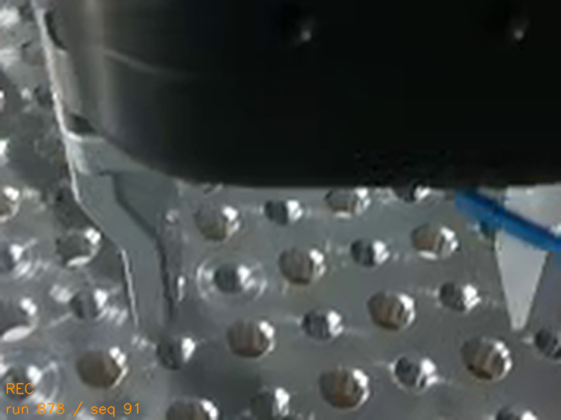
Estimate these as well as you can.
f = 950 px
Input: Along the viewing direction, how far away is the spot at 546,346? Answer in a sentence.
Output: Its depth is about 183 millimetres.
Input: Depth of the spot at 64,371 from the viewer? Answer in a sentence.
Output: It's about 172 millimetres away.
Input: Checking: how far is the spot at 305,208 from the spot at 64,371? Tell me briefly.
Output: Roughly 59 millimetres.
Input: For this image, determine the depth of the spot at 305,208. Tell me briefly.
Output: Close to 198 millimetres.
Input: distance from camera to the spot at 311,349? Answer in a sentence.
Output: I'd say 178 millimetres.
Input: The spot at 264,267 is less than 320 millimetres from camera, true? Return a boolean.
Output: true
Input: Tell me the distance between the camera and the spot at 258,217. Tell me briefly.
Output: Looks like 196 millimetres.
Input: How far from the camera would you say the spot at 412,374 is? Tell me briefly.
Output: 178 millimetres from the camera.
